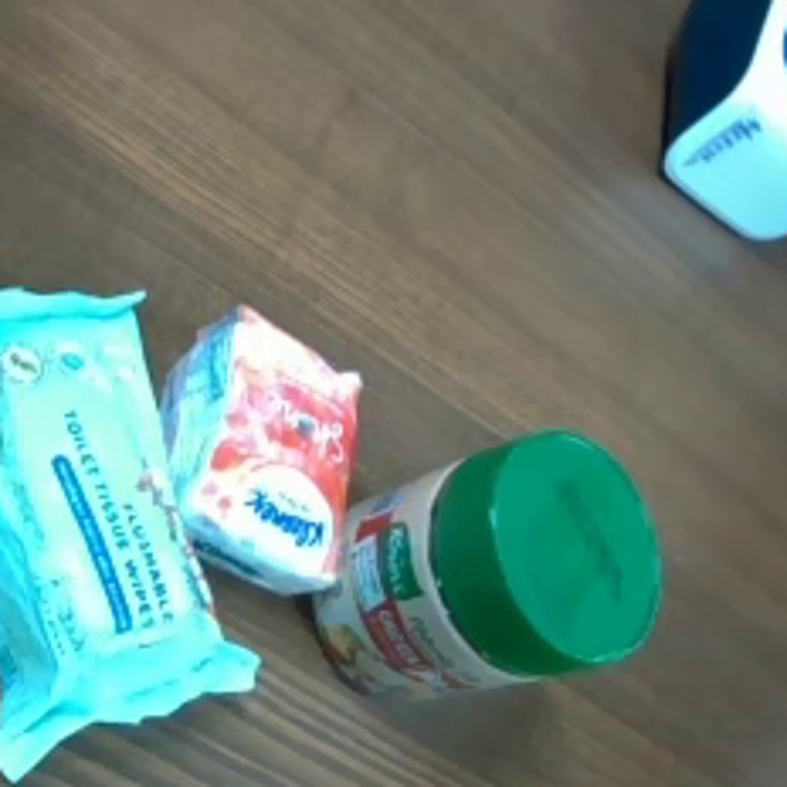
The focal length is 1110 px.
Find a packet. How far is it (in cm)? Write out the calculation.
Position in the image: (259, 401)
Edge pixels: (238, 576), (272, 327)
Size in the image = √((272 − 238)² + (576 − 327)²) = 251 px
Physical size ≈ 7.5 cm
Distance from the camera = focal length × physical size ÷ size in the image = 1110 × 7.5 ÷ 251 = 33.2 cm
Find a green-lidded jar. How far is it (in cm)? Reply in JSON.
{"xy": [493, 595], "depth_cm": 28.5}
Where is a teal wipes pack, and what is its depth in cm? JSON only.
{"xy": [11, 374], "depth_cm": 28.4}
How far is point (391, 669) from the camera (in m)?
0.330
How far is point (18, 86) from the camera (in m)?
0.343
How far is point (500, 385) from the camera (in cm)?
42.6
